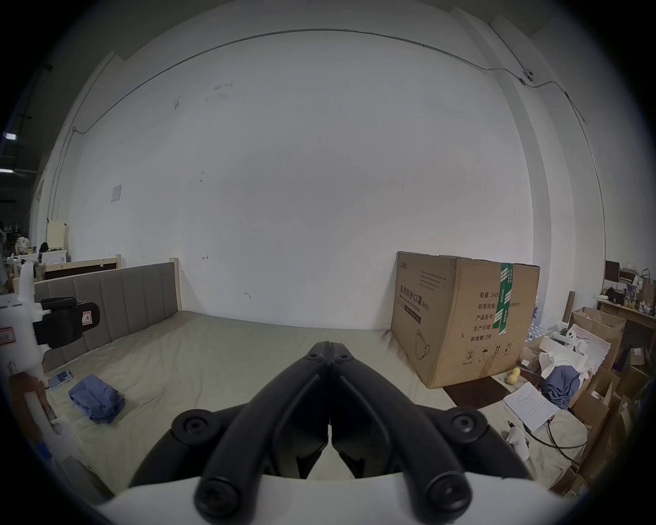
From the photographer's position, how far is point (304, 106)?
1.06 m

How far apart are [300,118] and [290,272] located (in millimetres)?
1033

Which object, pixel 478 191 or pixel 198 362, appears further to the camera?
pixel 478 191

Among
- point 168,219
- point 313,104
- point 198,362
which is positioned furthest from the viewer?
point 168,219

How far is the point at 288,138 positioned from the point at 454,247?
131.6cm

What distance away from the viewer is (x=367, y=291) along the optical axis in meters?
1.17

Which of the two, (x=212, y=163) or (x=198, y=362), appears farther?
(x=212, y=163)

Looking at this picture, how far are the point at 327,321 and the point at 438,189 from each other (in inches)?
44.49

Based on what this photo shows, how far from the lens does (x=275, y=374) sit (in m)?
0.65

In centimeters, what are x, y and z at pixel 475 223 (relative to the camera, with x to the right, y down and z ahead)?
(104.7, -27.8, 110.1)

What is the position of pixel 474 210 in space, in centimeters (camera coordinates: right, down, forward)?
(104.1, -37.5, 109.1)

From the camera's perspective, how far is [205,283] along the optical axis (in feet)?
3.84

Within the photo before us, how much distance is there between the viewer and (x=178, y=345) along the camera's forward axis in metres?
0.71

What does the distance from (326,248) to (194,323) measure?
95.0 cm

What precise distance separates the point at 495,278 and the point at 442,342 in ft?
0.98

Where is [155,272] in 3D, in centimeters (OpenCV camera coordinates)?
(-109.1, 6.3, 91.6)

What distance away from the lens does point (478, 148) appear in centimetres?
103.5

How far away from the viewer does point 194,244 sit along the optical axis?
1.15 m

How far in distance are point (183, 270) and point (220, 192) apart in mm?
623

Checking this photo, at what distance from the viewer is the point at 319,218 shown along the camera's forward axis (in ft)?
3.71

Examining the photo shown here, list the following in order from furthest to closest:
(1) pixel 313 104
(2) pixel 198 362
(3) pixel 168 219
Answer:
(3) pixel 168 219 → (1) pixel 313 104 → (2) pixel 198 362

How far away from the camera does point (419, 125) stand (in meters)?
1.05

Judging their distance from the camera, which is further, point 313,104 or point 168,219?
point 168,219
